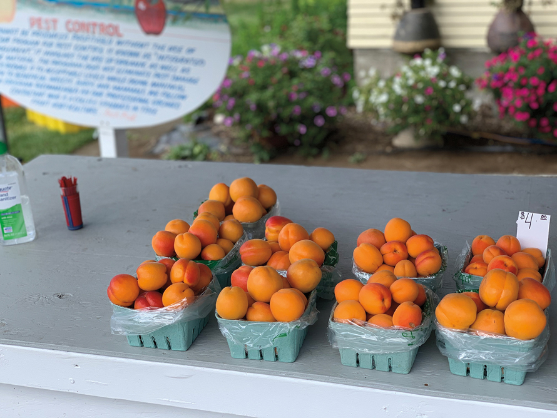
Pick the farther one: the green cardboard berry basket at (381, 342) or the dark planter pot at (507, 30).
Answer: the dark planter pot
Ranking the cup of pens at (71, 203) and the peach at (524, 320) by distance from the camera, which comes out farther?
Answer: the cup of pens
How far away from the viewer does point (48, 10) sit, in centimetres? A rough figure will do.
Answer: approximately 224 cm
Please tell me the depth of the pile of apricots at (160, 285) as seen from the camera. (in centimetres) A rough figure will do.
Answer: approximately 107 cm
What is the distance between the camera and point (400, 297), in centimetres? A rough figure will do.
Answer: approximately 101 cm
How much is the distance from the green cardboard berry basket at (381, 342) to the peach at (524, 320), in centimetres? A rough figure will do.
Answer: approximately 16 cm
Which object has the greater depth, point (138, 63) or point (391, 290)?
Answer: point (138, 63)
